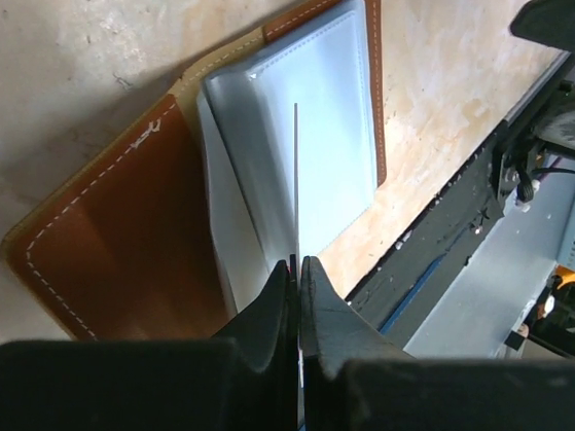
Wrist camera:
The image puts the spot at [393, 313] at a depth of 327mm.
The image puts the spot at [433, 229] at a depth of 321mm.
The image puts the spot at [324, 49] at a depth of 152mm.
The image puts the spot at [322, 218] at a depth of 188mm.
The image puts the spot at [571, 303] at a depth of 4583mm.
